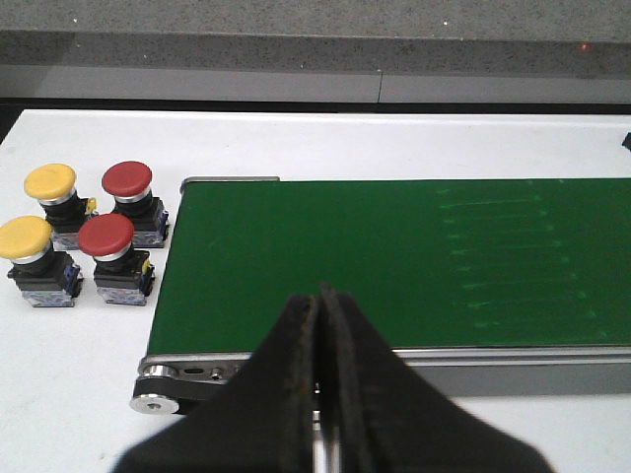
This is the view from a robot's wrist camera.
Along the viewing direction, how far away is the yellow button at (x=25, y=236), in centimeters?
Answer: Around 34.0 cm
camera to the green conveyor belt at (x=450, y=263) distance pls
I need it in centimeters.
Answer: Around 33.9 cm
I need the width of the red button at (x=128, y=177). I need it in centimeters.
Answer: Around 3.7 cm
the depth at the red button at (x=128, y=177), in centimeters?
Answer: Around 38.2 cm
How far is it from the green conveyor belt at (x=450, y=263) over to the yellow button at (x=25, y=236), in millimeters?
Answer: Around 297 mm
